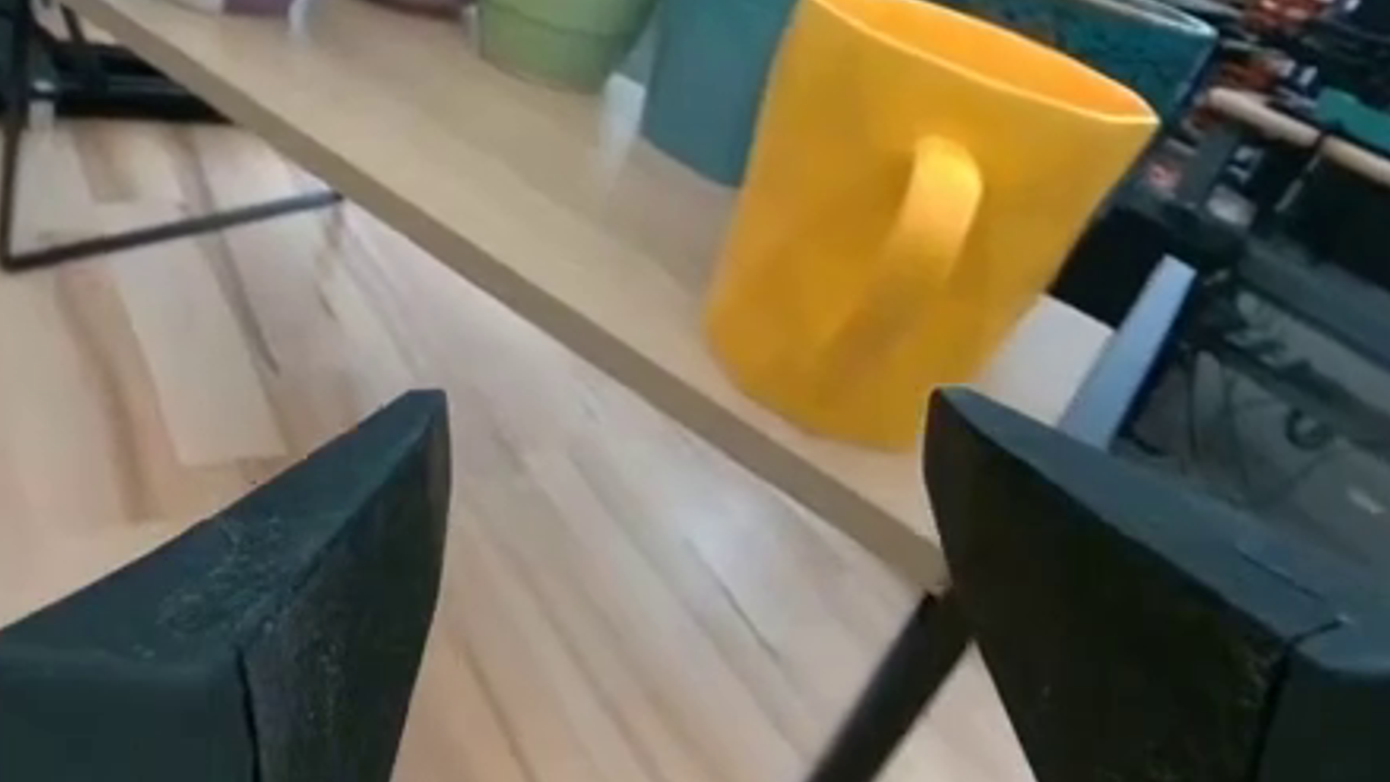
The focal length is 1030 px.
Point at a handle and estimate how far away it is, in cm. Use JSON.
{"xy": [945, 182], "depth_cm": 20.5}
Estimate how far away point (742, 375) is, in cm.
26.7
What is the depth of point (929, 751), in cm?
37.3
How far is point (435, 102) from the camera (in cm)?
38.3
